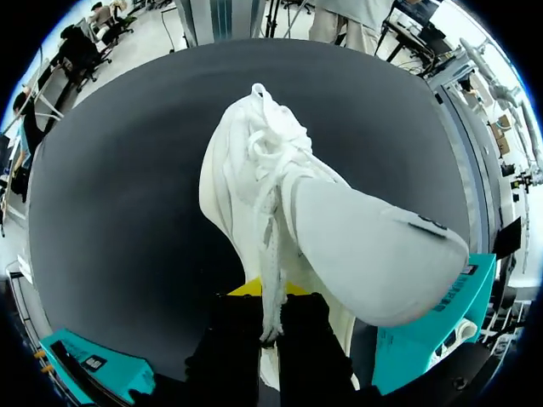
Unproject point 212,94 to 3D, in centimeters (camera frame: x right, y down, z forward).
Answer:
(-10.3, -19.1, 26.2)

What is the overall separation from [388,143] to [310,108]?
6.74 inches

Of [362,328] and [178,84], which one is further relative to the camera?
[178,84]

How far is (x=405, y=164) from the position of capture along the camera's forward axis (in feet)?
0.94

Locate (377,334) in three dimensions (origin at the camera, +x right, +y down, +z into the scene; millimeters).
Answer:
(195, 237, 220)

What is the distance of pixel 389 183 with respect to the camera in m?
0.27

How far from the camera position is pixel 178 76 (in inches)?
10.41

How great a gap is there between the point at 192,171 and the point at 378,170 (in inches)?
11.87

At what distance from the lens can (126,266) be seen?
199 mm

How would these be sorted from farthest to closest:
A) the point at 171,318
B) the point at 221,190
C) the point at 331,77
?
the point at 331,77
the point at 171,318
the point at 221,190

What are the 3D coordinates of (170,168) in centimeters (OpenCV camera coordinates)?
(-14.9, -5.3, 23.4)

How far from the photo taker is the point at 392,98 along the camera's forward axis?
0.32 meters

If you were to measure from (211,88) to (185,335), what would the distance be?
412mm

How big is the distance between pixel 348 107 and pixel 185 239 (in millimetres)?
360

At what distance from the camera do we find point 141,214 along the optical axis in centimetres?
21.7

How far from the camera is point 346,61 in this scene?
0.33 metres

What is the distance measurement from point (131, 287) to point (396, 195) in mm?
474

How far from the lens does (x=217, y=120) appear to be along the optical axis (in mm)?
254

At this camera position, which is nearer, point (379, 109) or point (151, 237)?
point (151, 237)

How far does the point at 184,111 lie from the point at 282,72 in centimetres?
20.2

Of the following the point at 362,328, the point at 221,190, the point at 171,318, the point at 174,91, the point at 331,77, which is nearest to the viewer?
the point at 221,190

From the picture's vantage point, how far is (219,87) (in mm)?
267

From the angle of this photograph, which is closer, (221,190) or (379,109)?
(221,190)
